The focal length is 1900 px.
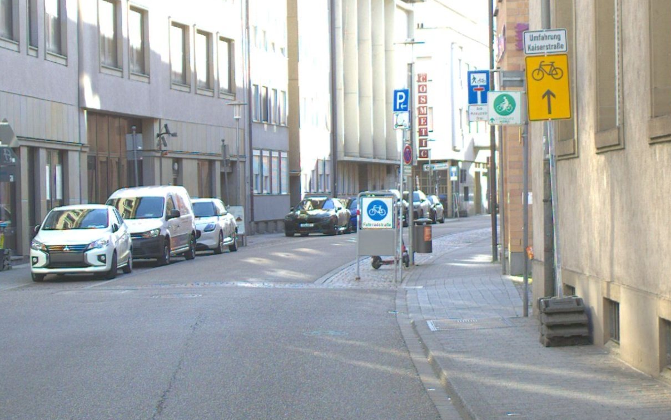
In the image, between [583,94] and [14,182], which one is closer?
[583,94]

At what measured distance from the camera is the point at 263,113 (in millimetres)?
69619

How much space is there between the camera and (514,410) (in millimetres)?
13418

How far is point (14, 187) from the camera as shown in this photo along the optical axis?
133 feet

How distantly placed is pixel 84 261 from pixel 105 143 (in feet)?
47.7

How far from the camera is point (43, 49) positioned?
44.6 metres

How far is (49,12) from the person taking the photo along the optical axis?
1798 inches

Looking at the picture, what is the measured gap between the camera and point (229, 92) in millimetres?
65349

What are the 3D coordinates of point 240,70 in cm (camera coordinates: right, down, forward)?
(-333, -485, 6689)

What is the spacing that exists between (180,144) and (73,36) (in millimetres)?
10247

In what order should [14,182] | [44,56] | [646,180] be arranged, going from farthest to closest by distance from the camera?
1. [44,56]
2. [14,182]
3. [646,180]

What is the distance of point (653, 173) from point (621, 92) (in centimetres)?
234

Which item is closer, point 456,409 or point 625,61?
point 456,409

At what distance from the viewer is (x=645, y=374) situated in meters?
15.7

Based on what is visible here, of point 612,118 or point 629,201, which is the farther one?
point 612,118

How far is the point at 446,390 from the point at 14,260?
82.3ft

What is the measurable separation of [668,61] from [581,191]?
557 centimetres

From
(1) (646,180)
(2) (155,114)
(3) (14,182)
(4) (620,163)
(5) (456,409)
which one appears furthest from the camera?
(2) (155,114)

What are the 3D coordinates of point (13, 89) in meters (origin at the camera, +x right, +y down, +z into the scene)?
(-7.13, -2.65, 41.97)

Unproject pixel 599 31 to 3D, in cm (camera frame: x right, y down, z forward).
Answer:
(254, -171, 1848)

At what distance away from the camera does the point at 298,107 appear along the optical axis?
75498 mm

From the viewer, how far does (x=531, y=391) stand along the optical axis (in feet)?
48.3

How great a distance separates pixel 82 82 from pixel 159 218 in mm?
6848
